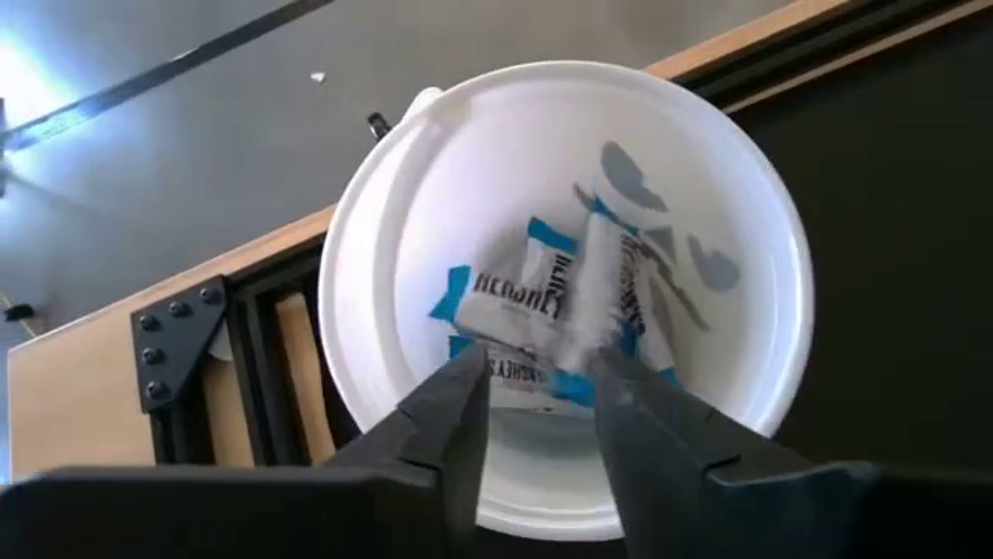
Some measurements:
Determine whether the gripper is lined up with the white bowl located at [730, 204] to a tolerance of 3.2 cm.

Nope

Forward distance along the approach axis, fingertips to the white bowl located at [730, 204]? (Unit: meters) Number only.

0.072

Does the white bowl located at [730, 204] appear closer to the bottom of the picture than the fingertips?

Nope

